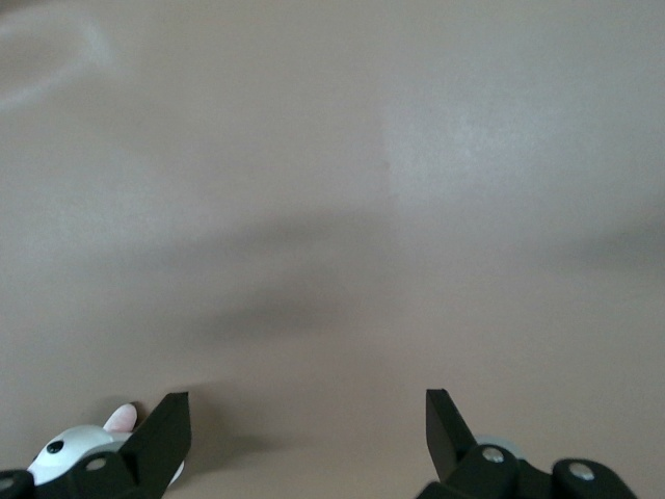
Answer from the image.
Question: How far does the camera sit from the spot at <49, 84>?
Answer: It's 45.7 cm away.

Question: How far does the camera sit from the spot at <512, 447>?
Answer: It's 47.5 cm away.

Question: How far does the camera sit from the spot at <188, 225>?
Answer: It's 46.8 cm away.

Question: How far does the camera sit from the spot at <509, 391>?
Answer: It's 46.4 cm away.

